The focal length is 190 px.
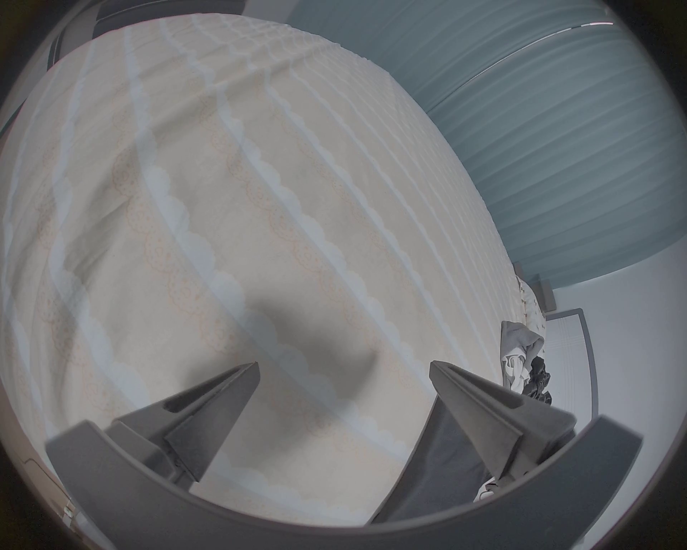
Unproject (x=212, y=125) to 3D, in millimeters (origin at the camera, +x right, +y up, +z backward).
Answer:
(-106, 123, -107)

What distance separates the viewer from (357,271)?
0.512ft

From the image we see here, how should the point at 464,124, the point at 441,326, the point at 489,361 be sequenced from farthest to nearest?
1. the point at 464,124
2. the point at 489,361
3. the point at 441,326

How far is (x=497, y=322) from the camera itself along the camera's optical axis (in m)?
0.395

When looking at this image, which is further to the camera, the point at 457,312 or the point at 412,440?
the point at 457,312

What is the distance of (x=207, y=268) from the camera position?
9.3 cm

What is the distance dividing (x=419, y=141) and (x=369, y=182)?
0.358 m

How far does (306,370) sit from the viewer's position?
0.111m

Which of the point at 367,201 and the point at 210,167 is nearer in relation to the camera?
the point at 210,167

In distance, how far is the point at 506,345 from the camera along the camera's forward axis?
0.366 m

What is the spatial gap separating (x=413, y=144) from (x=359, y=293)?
0.403m

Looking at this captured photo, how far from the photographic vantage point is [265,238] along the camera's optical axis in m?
0.119

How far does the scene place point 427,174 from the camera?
33.5 centimetres

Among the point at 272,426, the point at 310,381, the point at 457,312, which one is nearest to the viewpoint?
the point at 272,426

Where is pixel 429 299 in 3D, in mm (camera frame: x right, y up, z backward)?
(106, -30, -209)

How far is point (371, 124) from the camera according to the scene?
0.259 m

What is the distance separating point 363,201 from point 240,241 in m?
0.127

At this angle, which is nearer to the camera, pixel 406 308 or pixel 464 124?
pixel 406 308

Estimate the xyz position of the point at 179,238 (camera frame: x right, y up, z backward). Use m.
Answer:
(-0.095, 0.021, -0.086)

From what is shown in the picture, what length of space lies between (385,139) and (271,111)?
0.658ft

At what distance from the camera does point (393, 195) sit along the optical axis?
22.3 centimetres

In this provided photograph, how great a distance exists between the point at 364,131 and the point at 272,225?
0.227m

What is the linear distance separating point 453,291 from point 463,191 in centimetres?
48.1
